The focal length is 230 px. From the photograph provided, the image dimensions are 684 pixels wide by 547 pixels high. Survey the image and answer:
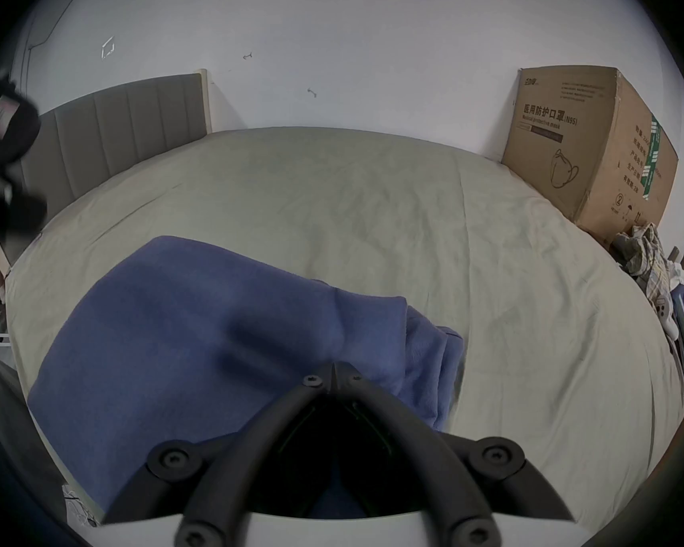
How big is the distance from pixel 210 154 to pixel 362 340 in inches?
25.86

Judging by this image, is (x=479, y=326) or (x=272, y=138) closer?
(x=479, y=326)

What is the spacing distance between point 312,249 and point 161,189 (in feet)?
1.202

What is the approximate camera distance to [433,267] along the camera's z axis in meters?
0.202

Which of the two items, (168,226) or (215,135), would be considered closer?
(168,226)

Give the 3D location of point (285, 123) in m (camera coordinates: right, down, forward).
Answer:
(-0.270, -0.724, 0.919)

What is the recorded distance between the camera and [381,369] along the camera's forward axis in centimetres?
11.2

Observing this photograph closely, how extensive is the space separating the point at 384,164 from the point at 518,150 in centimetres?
75.8

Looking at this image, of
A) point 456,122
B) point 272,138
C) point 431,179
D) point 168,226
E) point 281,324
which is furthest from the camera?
point 456,122

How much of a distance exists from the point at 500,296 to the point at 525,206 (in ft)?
1.181

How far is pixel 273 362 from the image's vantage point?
11.4cm

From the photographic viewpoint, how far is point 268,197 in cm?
28.8

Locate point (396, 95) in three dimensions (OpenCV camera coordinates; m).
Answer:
(0.237, -0.757, 0.754)

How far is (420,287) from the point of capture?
183mm

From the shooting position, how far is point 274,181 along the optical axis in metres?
0.334

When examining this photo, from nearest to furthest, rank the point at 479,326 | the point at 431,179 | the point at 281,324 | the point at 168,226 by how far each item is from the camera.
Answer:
the point at 281,324 < the point at 479,326 < the point at 168,226 < the point at 431,179

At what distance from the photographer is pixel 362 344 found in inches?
4.62

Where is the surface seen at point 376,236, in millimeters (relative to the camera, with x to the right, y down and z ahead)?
(36, -38, 232)

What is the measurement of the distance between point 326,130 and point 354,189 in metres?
0.673

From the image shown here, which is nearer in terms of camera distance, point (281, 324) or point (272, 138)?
point (281, 324)

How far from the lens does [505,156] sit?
78.3cm

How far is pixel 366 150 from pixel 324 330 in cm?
54.9

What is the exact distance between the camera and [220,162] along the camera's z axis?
433 mm
